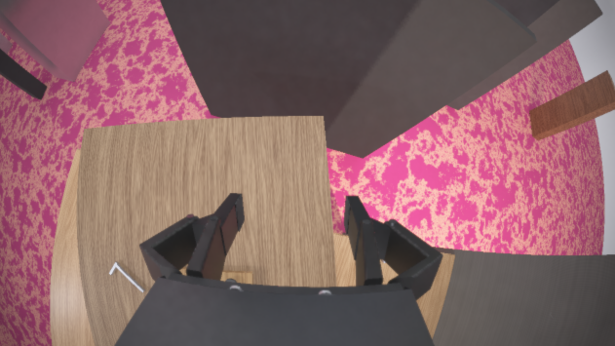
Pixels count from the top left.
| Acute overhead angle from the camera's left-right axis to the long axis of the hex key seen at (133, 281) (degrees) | 35° |
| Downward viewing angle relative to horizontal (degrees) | 76° |
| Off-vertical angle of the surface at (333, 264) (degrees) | 87° |
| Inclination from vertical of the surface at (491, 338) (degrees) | 0° |
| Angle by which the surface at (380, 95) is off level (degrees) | 90° |
